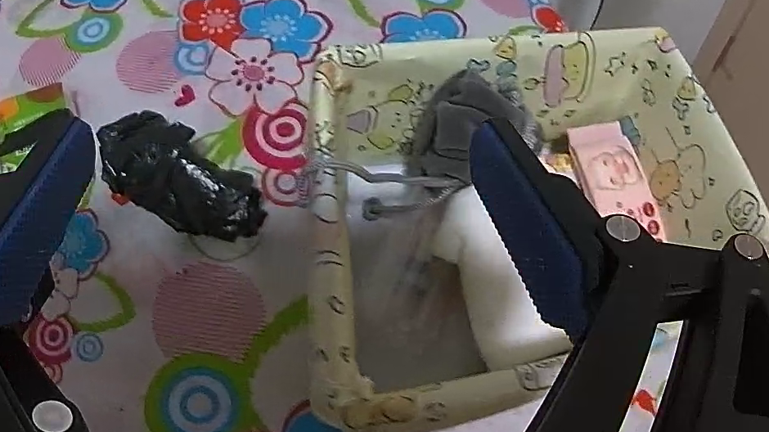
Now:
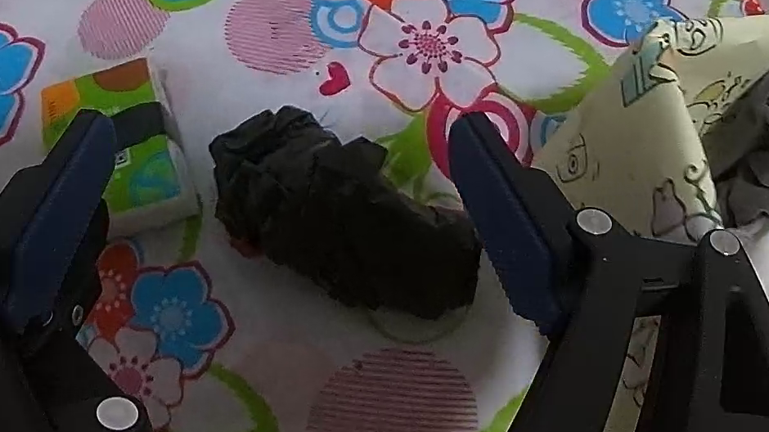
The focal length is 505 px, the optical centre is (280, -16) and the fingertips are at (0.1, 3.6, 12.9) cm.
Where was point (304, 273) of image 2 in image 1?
[154, 213]
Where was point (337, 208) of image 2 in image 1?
[165, 168]
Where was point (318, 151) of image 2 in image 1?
[157, 134]
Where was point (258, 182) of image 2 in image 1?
[122, 152]
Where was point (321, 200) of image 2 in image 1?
[157, 164]
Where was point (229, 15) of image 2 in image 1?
[120, 55]
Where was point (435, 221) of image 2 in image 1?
[226, 177]
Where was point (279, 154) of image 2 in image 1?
[136, 137]
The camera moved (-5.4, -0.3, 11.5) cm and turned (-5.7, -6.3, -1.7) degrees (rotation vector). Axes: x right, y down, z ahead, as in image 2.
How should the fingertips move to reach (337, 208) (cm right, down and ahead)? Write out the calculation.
Same point in image 1: (165, 168)
Lens distortion: too large to triangulate
Depth by eye ≈ 14.7 cm
Right of the camera ≈ 1.8 cm
Down from the camera ≈ 7.0 cm
From the fingertips = (right, down, depth) - fingertips = (1.8, 7.0, 14.7) - (0.1, 3.6, 12.9) = (1.7, 3.4, 1.8) cm
Would closing now pinch that exact spot? no
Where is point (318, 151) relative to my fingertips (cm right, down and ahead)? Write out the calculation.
Same point in image 1: (157, 134)
Lens distortion: too large to triangulate
Depth by eye ≈ 16.1 cm
Right of the camera ≈ 1.3 cm
Down from the camera ≈ 5.6 cm
From the fingertips = (right, down, depth) - fingertips = (1.3, 5.6, 16.1) - (0.1, 3.6, 12.9) = (1.2, 2.0, 3.2) cm
Would closing now pinch that exact spot? no
